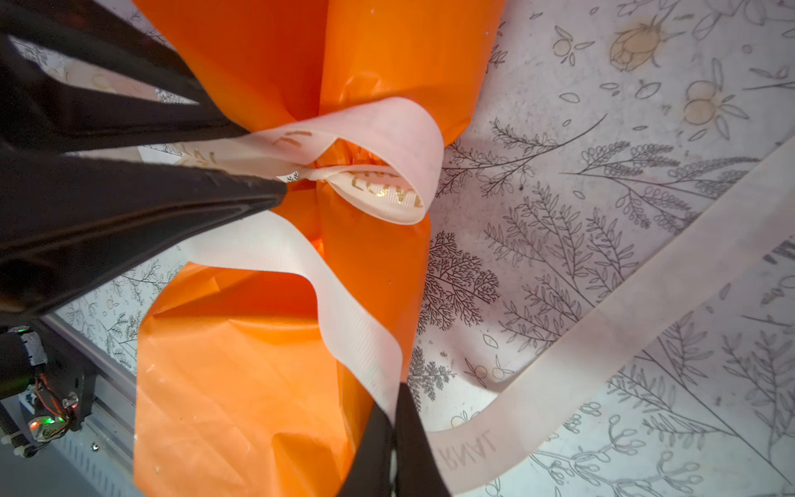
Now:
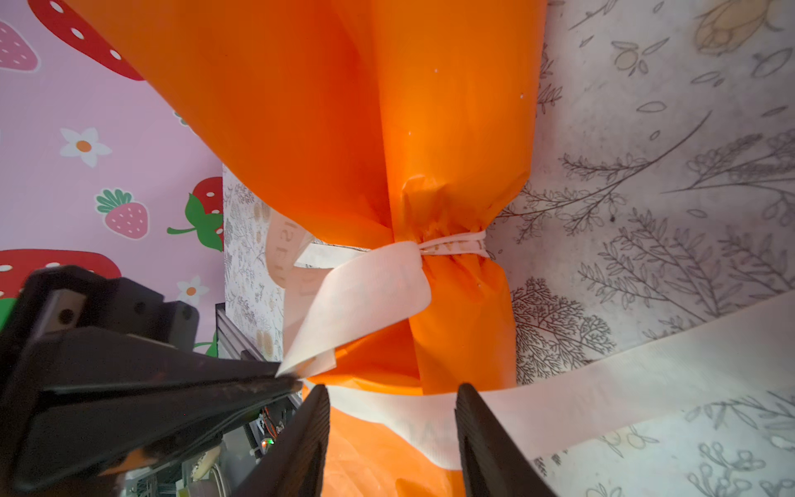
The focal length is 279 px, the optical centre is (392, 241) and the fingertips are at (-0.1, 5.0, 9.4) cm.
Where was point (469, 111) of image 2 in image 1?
[443, 21]
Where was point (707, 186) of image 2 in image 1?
[590, 174]
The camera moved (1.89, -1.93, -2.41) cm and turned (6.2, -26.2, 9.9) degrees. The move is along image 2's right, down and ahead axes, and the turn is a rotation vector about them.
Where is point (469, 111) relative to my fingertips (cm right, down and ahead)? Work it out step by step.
In image 1: (443, 21)
Lens distortion: small
With the camera's turn undone = (443, 21) rotated by (-6.2, 26.2, -9.9) degrees = (542, 17)
Shift in y = 17 - 111 = -94 px
Pixels from centre = 17 - 241 = -224 px
Depth = (focal length * move down - pixels from centre * move ahead) / shift = (279 * (-1.93) - (-224) * (-2.41)) / (-94) = (-538.47 - 539.84) / (-94) = -1078.31 / (-94) = 11.5 cm
Right of the camera ~ 3.2 cm
Down from the camera ~ -5.0 cm
Offset = (right, down, depth) - fingertips = (3.2, -5.0, 11.5) - (-0.1, 5.0, 9.4) = (3.3, -10.0, 2.1) cm
If I closed now, would that point be between the fingertips? no
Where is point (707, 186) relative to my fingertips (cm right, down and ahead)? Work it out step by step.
In image 1: (590, 174)
Lens distortion: small
With the camera's turn undone = (590, 174) rotated by (-6.2, 26.2, -9.9) degrees = (859, 104)
Shift in x = 859 - 707 = 152 px
Pixels from centre = 859 - 392 = 467 px
Depth = (focal length * move right - pixels from centre * move ahead) / shift = (279 * 1.89 - 467 * (-2.41)) / 152 = (527.31 - (-1125.47)) / 152 = 1652.78 / 152 = 10.9 cm
Right of the camera = (x - centre x) * depth / focal length = (707 - 392) * 10.9 / 279 = 12.3 cm
Down from the camera = (y - centre y) * depth / focal length = (186 - 241) * 10.9 / 279 = -2.1 cm
Offset = (right, down, depth) - fingertips = (12.3, -2.1, 10.9) - (-0.1, 5.0, 9.4) = (12.4, -7.1, 1.5) cm
If I closed now, would that point be between the fingertips? no
